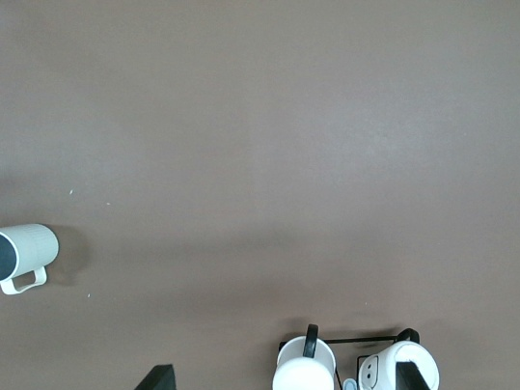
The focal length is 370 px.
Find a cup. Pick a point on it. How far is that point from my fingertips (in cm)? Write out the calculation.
Where the fingertips would meet: pixel (286, 369), depth: about 16.4 cm
Cup: pixel (28, 254), depth: about 57.6 cm
Forward = object depth - fingertip depth = 57.6 - 16.4 = 41.2 cm
Right of the fingertips: about -43.0 cm
Down from the fingertips: about -2.7 cm
Straight-line distance = sqrt(forward^2 + right^2 + down^2) = sqrt(41.2^2 + (-43.0)^2 + (-2.7)^2) = 59.6 cm
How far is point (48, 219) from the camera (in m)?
0.640
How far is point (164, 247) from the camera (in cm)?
64.2
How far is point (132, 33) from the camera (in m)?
0.596
